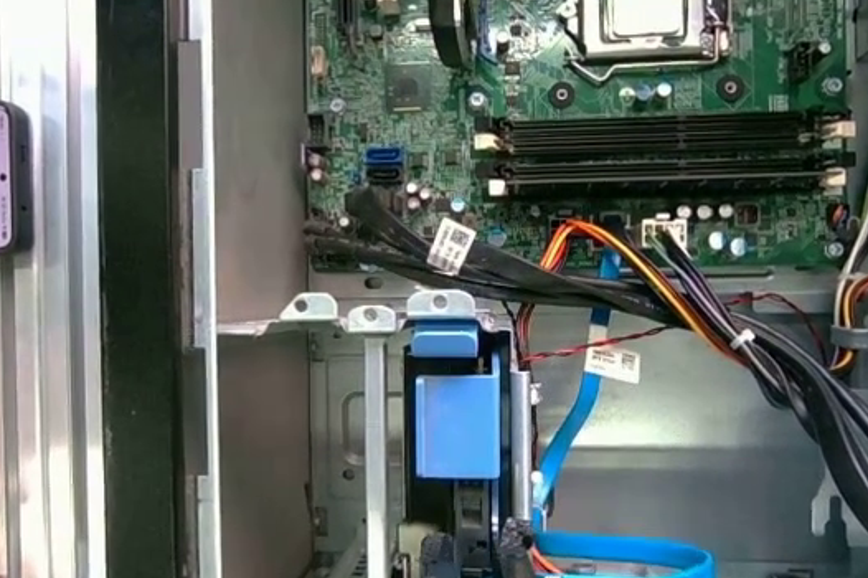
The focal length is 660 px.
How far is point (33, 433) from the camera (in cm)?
34.9
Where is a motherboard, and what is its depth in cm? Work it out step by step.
Location: (527, 66)
Edges: (309, 85), (847, 85)
Apparent size = 847 - 309 = 538 px
Actual size ≈ 24.2 cm
Distance = focal length * actual size / apparent size = 660 * 24.2 / 538 = 29.7 cm
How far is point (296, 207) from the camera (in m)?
0.298
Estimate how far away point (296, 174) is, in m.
0.298
